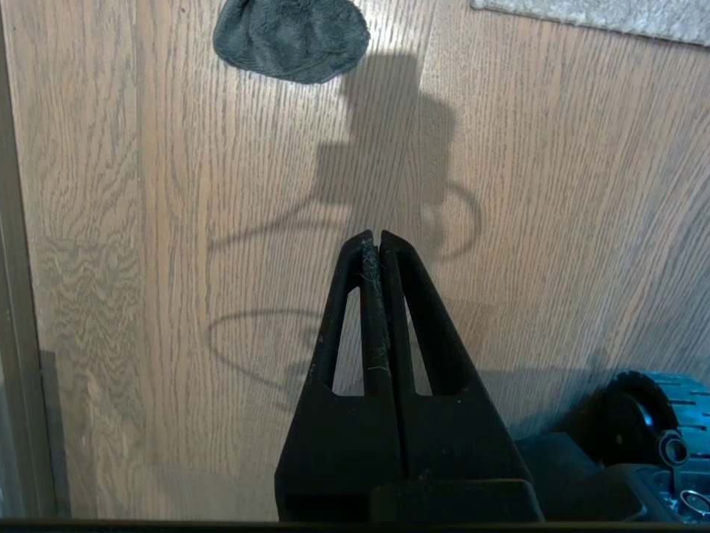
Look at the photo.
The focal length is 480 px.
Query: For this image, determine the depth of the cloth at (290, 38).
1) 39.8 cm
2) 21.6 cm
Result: 1)
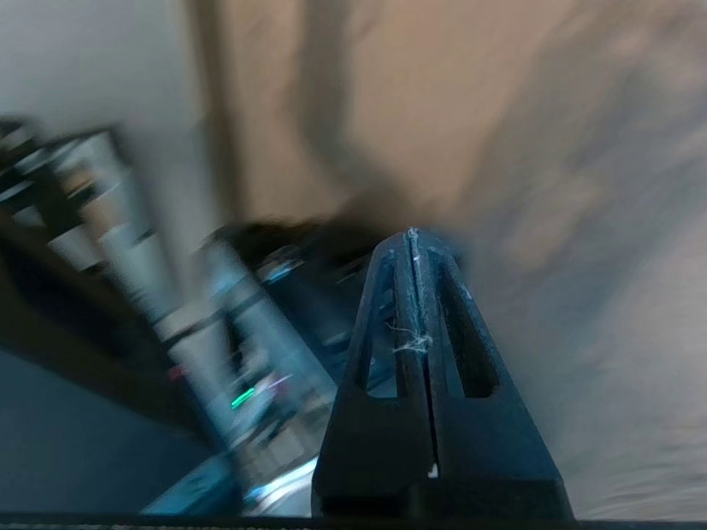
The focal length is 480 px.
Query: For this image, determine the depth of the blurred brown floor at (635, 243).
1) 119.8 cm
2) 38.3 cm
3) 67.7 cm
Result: 2)
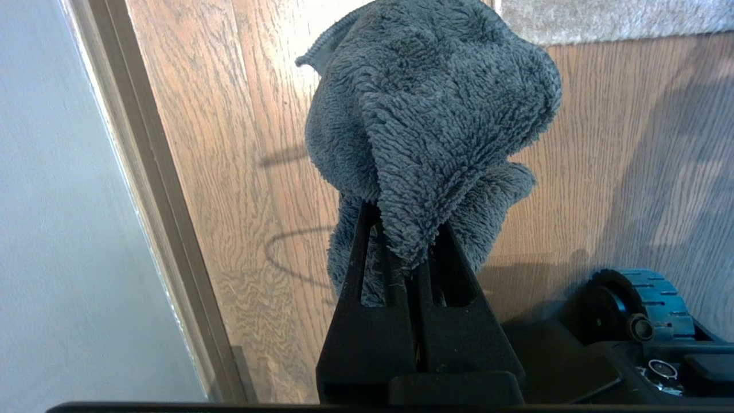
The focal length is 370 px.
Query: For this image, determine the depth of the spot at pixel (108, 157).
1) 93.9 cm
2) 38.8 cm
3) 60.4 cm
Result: 2)
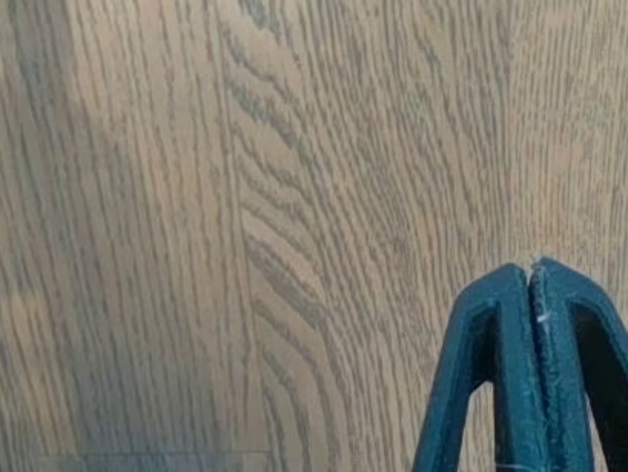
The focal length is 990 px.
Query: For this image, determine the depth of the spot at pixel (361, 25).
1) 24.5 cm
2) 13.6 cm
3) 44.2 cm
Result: 3)
